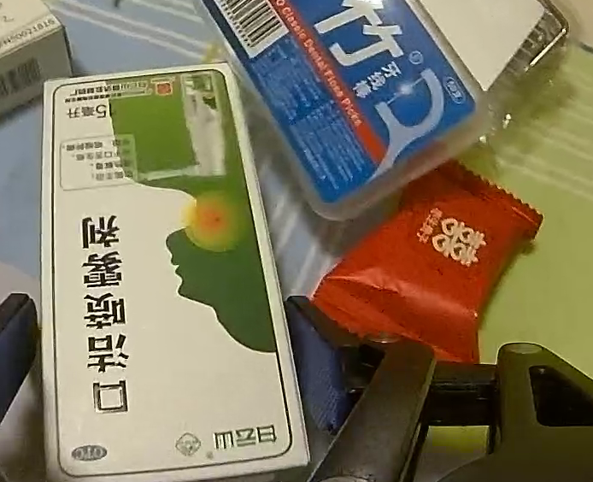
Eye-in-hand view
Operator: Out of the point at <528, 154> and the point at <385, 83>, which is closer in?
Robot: The point at <385, 83> is closer.
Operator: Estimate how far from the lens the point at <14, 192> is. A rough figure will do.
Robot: It's 0.18 m away.
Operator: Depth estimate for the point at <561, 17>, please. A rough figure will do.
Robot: It's roughly 0.20 m from the lens.
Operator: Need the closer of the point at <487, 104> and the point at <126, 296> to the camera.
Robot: Should be the point at <126, 296>.
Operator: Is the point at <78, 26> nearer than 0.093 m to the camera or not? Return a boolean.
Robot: False
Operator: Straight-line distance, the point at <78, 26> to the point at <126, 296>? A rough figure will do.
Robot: They're about 0.14 m apart.
